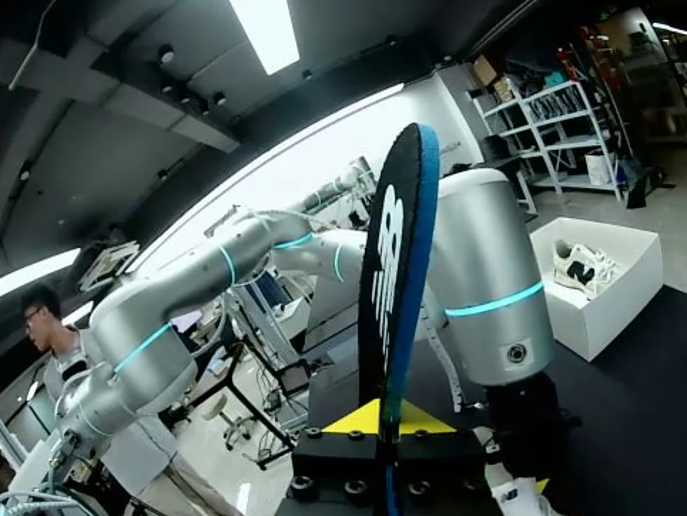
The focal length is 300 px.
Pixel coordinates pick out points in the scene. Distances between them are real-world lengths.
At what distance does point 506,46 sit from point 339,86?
2712 millimetres

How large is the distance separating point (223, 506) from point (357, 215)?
378.3cm

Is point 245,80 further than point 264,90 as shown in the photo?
No

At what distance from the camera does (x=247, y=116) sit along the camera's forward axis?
4403 mm

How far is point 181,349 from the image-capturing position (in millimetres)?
388

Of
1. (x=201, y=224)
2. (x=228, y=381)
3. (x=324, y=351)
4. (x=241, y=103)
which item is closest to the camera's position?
(x=324, y=351)

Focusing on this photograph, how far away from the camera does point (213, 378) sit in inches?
69.76

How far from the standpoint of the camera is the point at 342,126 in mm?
4516

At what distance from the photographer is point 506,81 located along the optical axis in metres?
3.12

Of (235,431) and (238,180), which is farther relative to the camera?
(238,180)

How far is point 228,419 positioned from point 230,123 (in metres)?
4.18

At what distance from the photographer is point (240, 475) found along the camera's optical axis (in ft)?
5.97

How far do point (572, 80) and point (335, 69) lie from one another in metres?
3.54

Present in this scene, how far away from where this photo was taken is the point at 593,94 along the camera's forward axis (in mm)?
1855

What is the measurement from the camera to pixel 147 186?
4276 mm

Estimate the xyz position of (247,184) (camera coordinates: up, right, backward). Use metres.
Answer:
(1.211, -1.591, -4.642)

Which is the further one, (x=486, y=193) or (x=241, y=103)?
(x=241, y=103)

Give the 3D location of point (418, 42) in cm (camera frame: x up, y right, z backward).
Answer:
(383.0, 109.8, -413.1)

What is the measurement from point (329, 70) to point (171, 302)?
16.437 ft

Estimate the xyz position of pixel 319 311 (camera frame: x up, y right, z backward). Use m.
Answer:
(-0.303, -0.138, -1.699)

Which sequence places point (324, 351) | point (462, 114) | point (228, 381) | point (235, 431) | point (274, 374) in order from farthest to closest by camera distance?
point (462, 114) > point (235, 431) > point (274, 374) > point (228, 381) > point (324, 351)

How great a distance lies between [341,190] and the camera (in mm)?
1637

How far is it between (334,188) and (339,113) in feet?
11.13
